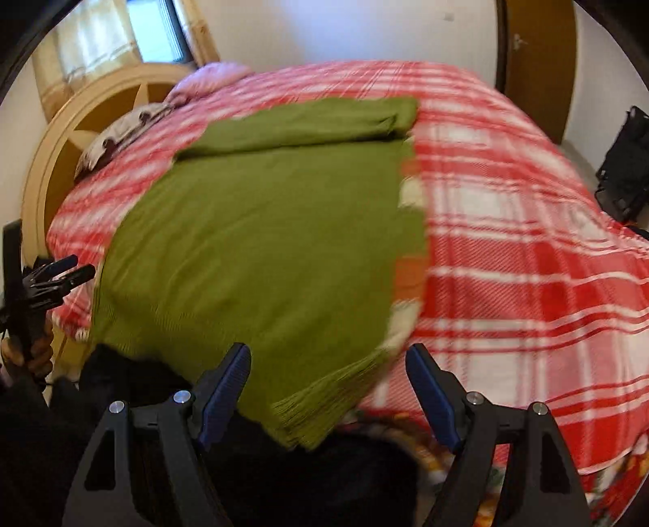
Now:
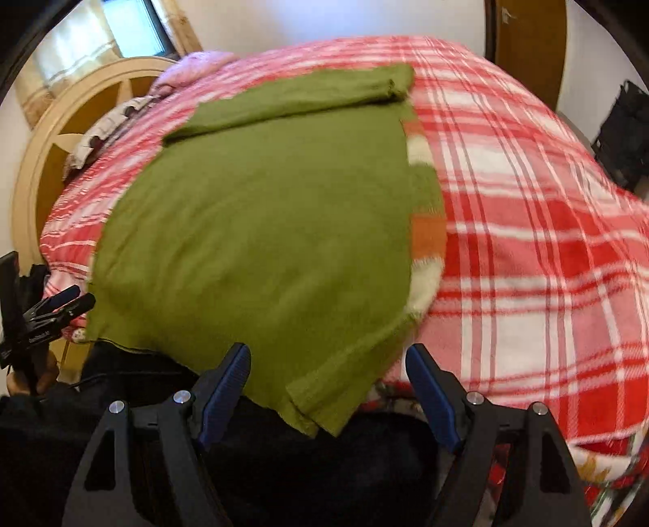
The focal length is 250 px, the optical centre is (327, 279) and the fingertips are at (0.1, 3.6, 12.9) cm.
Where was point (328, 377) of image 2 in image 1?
[309, 399]
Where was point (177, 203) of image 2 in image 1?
[183, 224]
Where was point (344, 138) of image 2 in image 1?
[343, 176]
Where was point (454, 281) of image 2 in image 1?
[431, 321]
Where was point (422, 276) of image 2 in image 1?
[399, 316]
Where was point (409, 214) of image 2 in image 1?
[394, 256]
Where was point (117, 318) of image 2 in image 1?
[122, 324]
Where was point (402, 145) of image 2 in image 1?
[396, 187]
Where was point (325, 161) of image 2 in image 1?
[323, 198]
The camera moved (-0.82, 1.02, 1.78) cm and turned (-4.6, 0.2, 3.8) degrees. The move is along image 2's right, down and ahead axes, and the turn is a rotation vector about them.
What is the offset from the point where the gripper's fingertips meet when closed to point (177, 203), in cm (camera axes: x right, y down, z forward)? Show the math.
In image 1: (183, 224)
Lens distortion: too large to triangulate
Depth by eye ≈ 22.6 cm
Right of the camera ≈ -16.2 cm
Down from the camera ≈ -8.2 cm
From the fingertips = (right, down, depth) - fingertips = (-16.2, -8.2, 22.6) - (0.1, 3.6, 12.9) = (-16.3, -11.8, 9.7) cm
If I closed now, would that point be between the fingertips? no
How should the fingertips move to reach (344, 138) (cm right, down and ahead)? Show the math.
In image 1: (343, 176)
Lens distortion: too large to triangulate
Depth by eye ≈ 21.8 cm
Right of the camera ≈ 1.7 cm
Down from the camera ≈ -13.9 cm
From the fingertips = (right, down, depth) - fingertips = (1.7, -13.9, 21.8) - (0.1, 3.6, 12.9) = (1.6, -17.5, 8.9) cm
If I closed now, would that point be between the fingertips? no
